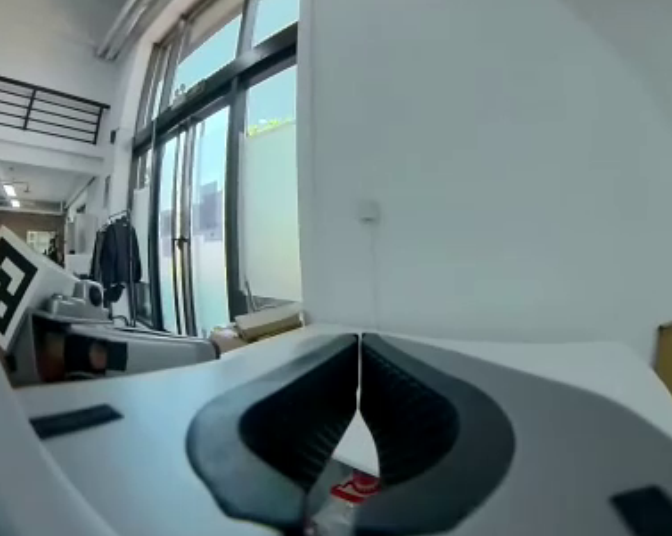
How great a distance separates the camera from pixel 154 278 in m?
2.896

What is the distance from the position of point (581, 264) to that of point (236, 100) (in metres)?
2.466

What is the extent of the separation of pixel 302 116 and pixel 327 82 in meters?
0.212

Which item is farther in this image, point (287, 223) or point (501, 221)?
point (287, 223)

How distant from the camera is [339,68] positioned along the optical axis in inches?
41.59

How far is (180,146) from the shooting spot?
2493mm

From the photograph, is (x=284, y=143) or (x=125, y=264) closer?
(x=284, y=143)

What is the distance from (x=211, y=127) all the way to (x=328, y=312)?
6.956ft

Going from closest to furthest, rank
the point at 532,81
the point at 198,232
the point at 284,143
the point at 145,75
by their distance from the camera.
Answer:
1. the point at 532,81
2. the point at 284,143
3. the point at 198,232
4. the point at 145,75

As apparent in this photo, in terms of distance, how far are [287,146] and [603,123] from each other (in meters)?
1.724

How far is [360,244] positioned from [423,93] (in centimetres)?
67.0

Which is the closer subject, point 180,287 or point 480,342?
point 480,342

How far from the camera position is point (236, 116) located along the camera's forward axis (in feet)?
6.277

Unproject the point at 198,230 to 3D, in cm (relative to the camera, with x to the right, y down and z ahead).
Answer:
(-126.4, -30.4, 235.2)

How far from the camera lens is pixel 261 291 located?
6.470 ft

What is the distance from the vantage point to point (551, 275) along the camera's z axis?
723 millimetres

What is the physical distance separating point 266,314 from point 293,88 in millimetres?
1548

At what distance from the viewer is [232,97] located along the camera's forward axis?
1883 millimetres

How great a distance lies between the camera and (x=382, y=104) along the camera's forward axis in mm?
964

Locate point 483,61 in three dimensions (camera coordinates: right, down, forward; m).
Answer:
(0.547, -0.750, 0.711)

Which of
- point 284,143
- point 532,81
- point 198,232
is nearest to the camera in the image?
point 532,81

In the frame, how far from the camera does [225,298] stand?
2.186m

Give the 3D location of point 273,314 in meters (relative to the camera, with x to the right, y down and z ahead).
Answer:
(-0.284, 0.215, 1.250)
